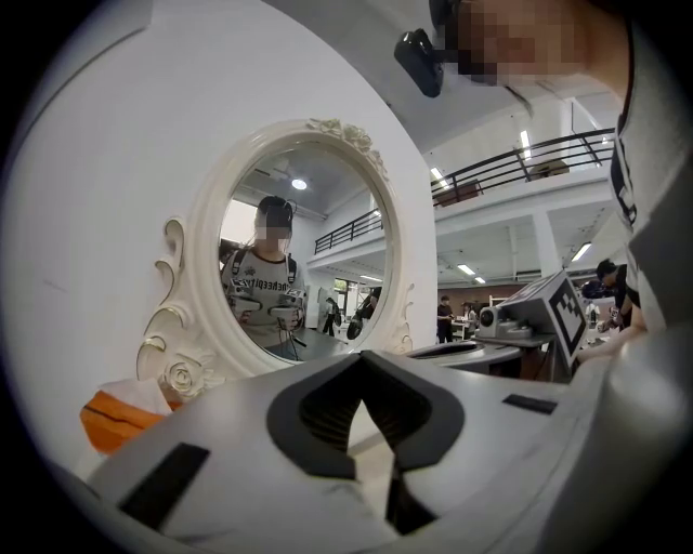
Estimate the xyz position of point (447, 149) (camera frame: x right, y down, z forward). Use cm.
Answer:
(160.5, -210.7, 210.8)

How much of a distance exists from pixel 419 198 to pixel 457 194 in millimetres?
2808

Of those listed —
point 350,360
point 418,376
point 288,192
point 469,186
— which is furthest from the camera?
point 469,186

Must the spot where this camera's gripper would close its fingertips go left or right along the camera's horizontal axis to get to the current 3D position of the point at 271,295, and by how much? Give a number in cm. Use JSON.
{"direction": "left", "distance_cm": 17.3}

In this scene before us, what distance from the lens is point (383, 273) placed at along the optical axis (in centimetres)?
50.2

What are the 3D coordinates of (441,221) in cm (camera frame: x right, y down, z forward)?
(182.1, -109.9, 301.3)

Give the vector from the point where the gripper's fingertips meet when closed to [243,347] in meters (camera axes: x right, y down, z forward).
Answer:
(-0.181, 0.063, 0.108)

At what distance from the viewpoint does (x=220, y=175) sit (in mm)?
201

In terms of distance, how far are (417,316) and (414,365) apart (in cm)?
53.8

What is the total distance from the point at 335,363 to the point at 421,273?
2.041 feet

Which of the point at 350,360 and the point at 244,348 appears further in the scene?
the point at 244,348

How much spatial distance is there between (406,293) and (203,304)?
0.488m

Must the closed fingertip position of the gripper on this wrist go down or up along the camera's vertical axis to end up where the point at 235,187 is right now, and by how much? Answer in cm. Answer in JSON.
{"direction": "up", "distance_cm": 20.6}

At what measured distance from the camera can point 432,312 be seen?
2.296 ft

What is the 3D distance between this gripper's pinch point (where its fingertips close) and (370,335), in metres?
0.323

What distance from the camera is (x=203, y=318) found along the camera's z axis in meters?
0.187

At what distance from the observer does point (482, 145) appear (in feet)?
5.884

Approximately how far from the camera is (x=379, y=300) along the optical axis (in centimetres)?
47.3

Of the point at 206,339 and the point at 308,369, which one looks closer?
the point at 308,369

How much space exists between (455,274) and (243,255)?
5.444 meters

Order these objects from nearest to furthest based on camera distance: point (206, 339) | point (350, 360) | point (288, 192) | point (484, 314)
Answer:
1. point (350, 360)
2. point (484, 314)
3. point (206, 339)
4. point (288, 192)

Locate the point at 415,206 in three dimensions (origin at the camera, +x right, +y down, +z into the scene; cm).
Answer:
(28.6, -31.3, 68.3)

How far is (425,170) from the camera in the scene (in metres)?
0.925

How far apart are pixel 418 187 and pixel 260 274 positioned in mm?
841

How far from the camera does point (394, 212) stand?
0.497 m

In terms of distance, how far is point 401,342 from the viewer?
0.459m

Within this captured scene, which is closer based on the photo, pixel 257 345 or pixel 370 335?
pixel 257 345
